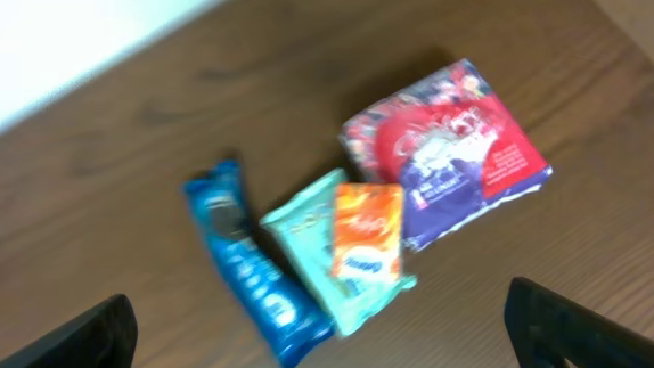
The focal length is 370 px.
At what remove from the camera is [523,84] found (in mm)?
374

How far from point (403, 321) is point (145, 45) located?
0.40m

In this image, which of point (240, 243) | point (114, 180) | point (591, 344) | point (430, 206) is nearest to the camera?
point (591, 344)

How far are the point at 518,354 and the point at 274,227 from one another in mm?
265

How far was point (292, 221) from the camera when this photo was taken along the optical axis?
0.33 m

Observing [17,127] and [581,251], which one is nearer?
[581,251]

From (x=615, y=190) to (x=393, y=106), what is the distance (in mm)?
224

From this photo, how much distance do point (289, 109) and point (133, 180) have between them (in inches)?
7.03

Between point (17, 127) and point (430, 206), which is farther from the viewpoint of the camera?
point (17, 127)

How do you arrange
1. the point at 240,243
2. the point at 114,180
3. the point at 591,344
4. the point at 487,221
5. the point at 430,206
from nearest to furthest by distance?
the point at 591,344
the point at 430,206
the point at 240,243
the point at 487,221
the point at 114,180

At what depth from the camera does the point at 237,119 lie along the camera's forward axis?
38.2 centimetres

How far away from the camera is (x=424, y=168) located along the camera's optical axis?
0.30 metres

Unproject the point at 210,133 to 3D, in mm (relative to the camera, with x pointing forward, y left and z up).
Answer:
(380, 122, 52)

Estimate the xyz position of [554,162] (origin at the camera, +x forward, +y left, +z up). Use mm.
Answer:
(358, -215, 21)

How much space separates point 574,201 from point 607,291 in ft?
0.27

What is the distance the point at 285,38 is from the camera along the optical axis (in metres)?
0.40

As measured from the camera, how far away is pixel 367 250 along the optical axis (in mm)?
282

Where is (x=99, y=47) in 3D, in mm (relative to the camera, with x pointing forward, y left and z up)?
(376, 240, 144)

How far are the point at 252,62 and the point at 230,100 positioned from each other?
1.92 inches

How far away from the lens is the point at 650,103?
0.36m

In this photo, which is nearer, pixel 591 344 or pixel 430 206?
pixel 591 344

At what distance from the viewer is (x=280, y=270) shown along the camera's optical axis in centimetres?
35.0

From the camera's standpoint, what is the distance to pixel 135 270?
35.7 centimetres
